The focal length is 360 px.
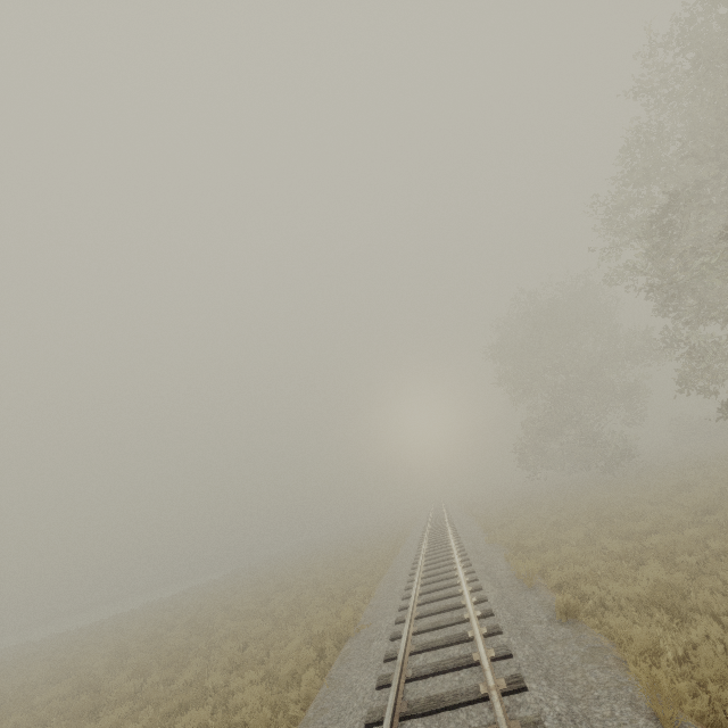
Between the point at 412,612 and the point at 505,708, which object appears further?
the point at 412,612

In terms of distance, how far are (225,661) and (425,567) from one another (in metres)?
8.09

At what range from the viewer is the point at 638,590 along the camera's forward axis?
7.86 m

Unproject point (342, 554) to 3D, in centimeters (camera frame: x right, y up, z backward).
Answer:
(-175, -1587, -3031)

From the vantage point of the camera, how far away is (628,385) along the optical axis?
28.7m

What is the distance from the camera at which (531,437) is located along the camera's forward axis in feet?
110

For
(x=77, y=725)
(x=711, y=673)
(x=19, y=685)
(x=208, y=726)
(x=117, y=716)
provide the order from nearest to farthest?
(x=711, y=673), (x=208, y=726), (x=117, y=716), (x=77, y=725), (x=19, y=685)

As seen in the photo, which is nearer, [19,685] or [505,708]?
[505,708]

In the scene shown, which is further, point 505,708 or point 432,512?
point 432,512

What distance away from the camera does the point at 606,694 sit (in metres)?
4.99

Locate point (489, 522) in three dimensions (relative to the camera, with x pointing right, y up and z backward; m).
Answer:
(8.59, -10.84, -24.88)

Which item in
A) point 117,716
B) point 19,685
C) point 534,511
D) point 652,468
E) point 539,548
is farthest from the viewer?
point 652,468

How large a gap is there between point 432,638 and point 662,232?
1512 cm

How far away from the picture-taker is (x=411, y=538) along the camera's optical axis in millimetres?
27297

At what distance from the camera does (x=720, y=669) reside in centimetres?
502

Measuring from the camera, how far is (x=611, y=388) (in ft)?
91.6

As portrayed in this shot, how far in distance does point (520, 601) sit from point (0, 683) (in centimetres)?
2541

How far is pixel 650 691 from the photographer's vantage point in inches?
169

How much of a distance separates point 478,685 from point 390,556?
1865 cm

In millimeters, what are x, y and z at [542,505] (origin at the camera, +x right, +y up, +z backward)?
(12639, -10055, -25844)

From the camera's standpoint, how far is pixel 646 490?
20375 millimetres
